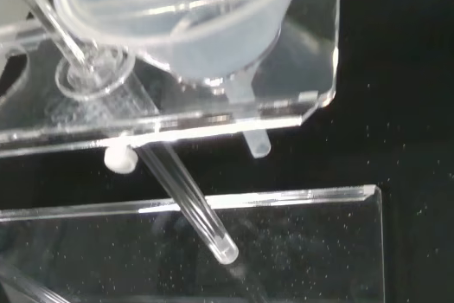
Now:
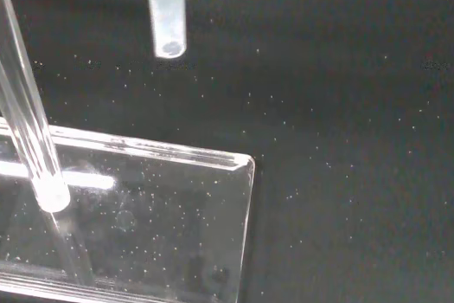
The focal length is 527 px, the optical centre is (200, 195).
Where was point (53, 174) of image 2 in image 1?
[222, 237]
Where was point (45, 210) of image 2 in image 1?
[222, 264]
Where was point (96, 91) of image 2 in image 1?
[240, 158]
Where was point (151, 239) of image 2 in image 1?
[305, 271]
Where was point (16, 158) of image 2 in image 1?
[195, 227]
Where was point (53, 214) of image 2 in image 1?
[228, 265]
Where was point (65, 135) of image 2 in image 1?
[225, 201]
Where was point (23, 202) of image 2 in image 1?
[206, 260]
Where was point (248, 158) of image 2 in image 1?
[374, 188]
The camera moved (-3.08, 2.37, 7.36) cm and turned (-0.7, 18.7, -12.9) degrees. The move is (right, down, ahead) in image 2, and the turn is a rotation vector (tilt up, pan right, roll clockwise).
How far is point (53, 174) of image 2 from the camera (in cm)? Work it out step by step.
Match in image 1: (222, 237)
Lens distortion: small
With the camera's turn undone = (222, 237) rotated by (0.7, -18.7, 12.9) degrees = (37, 216)
Shift in y = 216 - 174 = 42 px
Pixels from centre = 216 - 195 = 21 px
Depth = (focal length * move down - pixels from centre * move ahead) / shift = (527 * 2.37 - 21 * 7.36) / 42 = (1248.99 - 154.56) / 42 = 1094.43 / 42 = 26.1 cm
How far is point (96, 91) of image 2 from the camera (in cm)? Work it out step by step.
Match in image 1: (240, 158)
Lens distortion: small
With the camera's turn undone = (240, 158) rotated by (0.7, -18.7, 12.9) degrees = (75, 141)
Shift in y = 141 - 91 = 50 px
Pixels from centre = 141 - 195 = -54 px
Depth = (focal length * move down - pixels from centre * move ahead) / shift = (527 * 2.37 - (-54) * 7.36) / 50 = (1248.99 - (-397.44)) / 50 = 1646.43 / 50 = 32.9 cm
